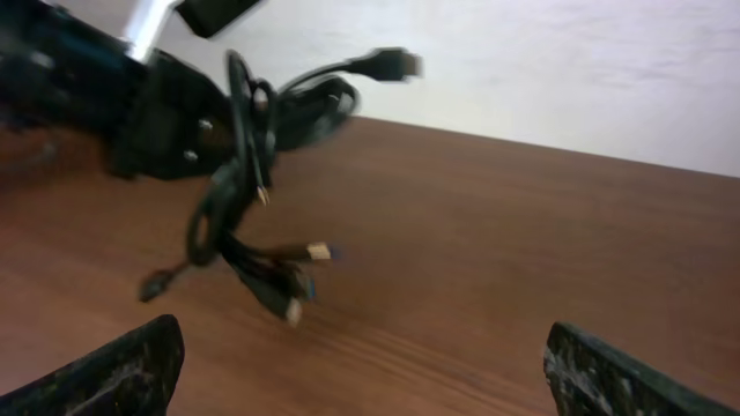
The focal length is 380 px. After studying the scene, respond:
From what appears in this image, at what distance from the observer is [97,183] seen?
0.603 m

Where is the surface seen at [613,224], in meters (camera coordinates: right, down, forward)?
(0.315, 0.024, 0.476)

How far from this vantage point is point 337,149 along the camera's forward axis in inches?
24.81

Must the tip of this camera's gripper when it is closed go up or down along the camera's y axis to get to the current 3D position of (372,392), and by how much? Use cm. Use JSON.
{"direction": "down", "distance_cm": 13.8}

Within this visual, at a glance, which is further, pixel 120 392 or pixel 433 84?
pixel 433 84

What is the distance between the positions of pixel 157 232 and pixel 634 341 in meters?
0.578

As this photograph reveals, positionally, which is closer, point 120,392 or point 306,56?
point 120,392

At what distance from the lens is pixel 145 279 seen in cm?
45.7

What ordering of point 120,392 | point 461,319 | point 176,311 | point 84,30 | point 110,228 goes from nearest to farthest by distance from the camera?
point 120,392 → point 84,30 → point 461,319 → point 176,311 → point 110,228

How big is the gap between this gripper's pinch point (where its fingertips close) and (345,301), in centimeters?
33.3

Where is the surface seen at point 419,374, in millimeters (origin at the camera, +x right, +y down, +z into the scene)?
(49, 161, 356)

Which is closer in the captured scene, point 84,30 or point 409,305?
point 84,30

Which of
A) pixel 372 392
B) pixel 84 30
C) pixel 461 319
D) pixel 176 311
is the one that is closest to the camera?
pixel 84 30

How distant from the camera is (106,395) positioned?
0.068 m

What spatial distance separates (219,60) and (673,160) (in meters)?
0.792

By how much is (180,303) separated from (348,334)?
0.200m

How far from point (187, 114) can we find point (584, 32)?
497mm

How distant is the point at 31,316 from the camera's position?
429 millimetres

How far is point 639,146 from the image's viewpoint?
54.3 cm

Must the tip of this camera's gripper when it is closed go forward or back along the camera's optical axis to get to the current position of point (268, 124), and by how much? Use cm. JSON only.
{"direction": "forward", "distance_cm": 9.9}

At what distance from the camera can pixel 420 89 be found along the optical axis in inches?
24.28

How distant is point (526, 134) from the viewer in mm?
598

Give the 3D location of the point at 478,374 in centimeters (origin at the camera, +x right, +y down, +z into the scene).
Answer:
(10.5, 15.9, 35.3)

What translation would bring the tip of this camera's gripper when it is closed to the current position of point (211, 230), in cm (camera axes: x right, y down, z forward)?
(-8.5, -2.2, 10.9)

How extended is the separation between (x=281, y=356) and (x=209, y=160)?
23.4cm

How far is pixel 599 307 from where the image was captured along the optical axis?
394mm

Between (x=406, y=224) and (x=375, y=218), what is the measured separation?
4.3 centimetres
